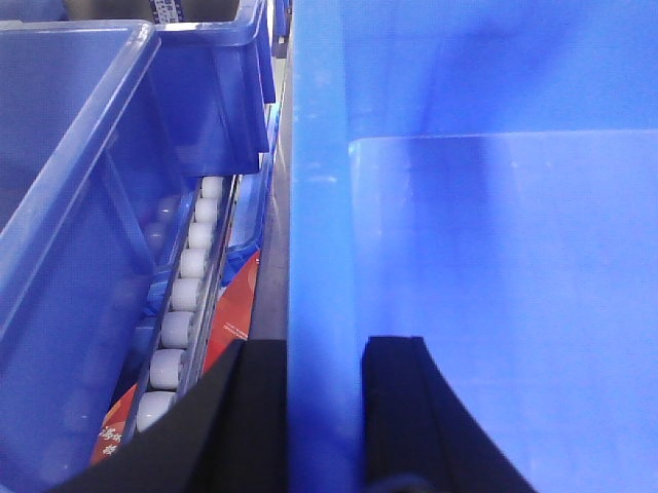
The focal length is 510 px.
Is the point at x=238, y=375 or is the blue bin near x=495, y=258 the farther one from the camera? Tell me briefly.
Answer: The blue bin near x=495, y=258 lies farther out.
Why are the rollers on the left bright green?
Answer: They aren't green; they're whitish-grey.
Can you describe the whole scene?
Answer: Blue plastic bins fill most of the view, with a blurry blue rim running down the middle between two dark gripper fingers. To the left of the rim is a row of pale rollers in a metal track, with something red beside and beneath it. Another blue bin sits along the left side, and more blue plastic is visible at the top.
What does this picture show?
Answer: A close-up view from above of blue plastic bins beside a strip of pale rollers, with dark gripper fingers at the bottom edge.
